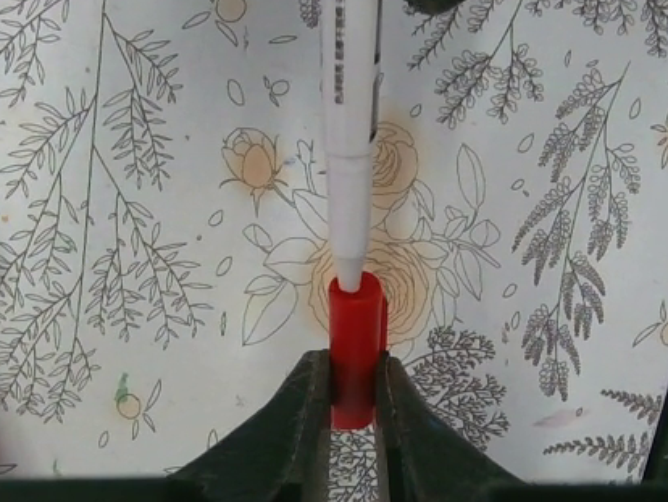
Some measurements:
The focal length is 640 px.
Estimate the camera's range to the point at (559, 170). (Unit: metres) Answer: 0.203 metres.
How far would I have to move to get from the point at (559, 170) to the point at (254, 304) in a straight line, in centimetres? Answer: Looks like 10.8 centimetres.
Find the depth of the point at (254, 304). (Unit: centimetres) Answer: The point at (254, 304) sits about 20.7 centimetres away.
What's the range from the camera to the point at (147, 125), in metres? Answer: 0.202 metres.
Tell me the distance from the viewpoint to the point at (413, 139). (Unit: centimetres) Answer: Roughly 20.2 centimetres.
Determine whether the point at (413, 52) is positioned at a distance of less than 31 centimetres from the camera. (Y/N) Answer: Y.
